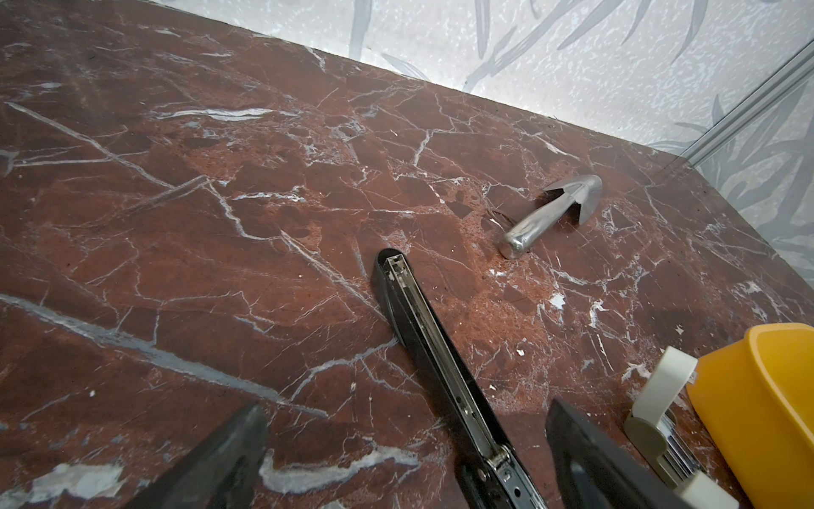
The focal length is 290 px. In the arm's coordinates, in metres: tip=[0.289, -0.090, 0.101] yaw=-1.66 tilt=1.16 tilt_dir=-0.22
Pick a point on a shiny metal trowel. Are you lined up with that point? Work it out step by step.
Shiny metal trowel: pixel (578, 189)
Where the gripper would land if lowered straight down: (356, 454)
Gap right in the picture ≈ 0.248 m
Gap up in the picture ≈ 0.260 m
Picture right, in the arm's axes = (cos(yaw), sin(yaw)) = (cos(-1.66), sin(-1.66)) = (-0.089, -0.996)
Picture up, in the arm's axes = (-sin(yaw), cos(yaw)) = (0.996, -0.089)
Move = gap right · picture right + gap up · picture up = 0.248 · (-0.089, -0.996) + 0.260 · (0.996, -0.089) = (0.237, -0.270) m
Target = tip + move = (0.289, -0.090) + (0.237, -0.270) = (0.526, -0.360) m
Distance to move = √(0.237² + (-0.270)²) = 0.359 m
Lined up (within 0.02 m)? 0.359 ≥ 0.02, so no
